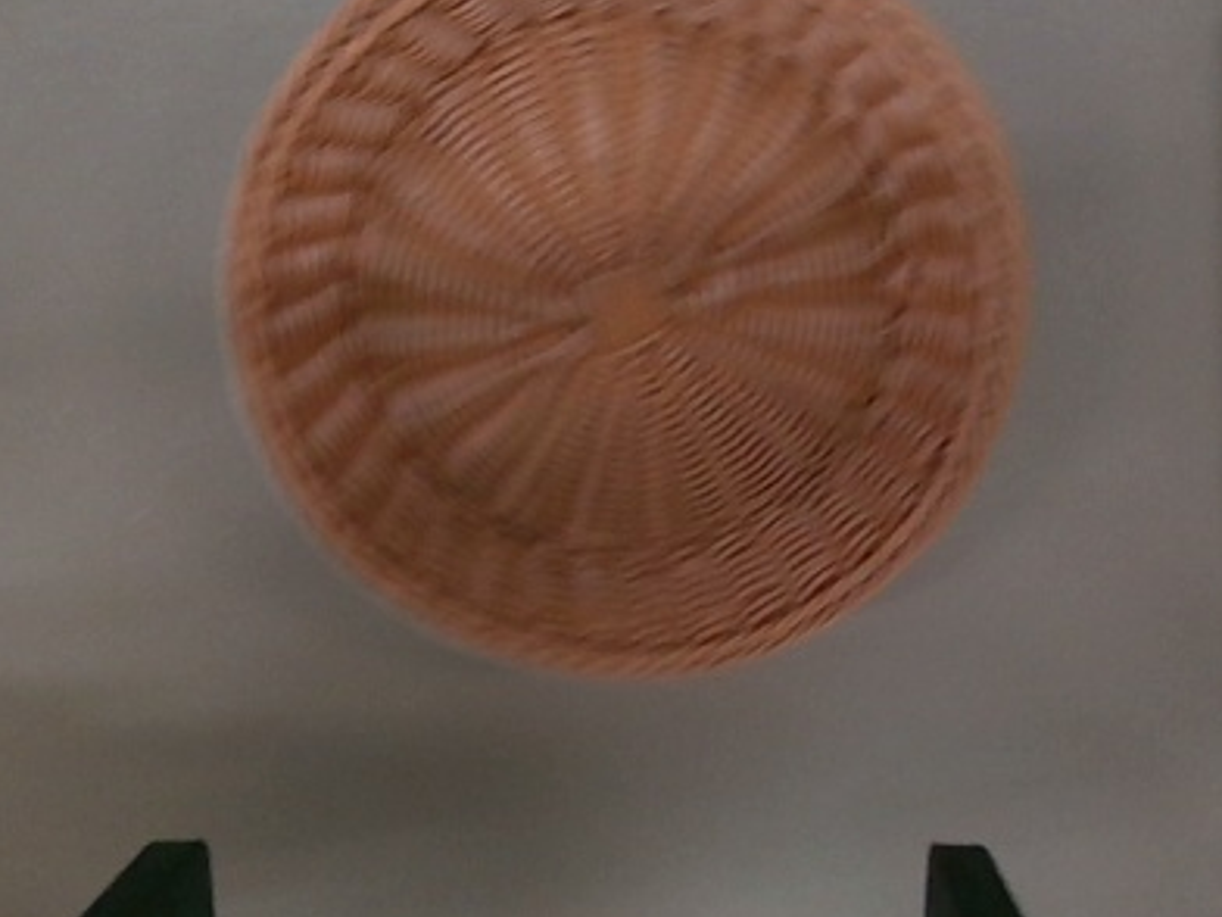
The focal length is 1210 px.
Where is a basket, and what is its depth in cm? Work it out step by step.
Pixel: (631, 269)
Endpoints: (348, 3), (906, 561)
Apparent size = √((906 − 348)² + (561 − 3)²) = 789 px
Actual size ≈ 28.8 cm
Distance from the camera = focal length × actual size / apparent size = 1210 × 28.8 / 789 = 44.2 cm
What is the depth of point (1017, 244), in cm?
43.5
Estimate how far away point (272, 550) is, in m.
0.529
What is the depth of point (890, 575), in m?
0.483
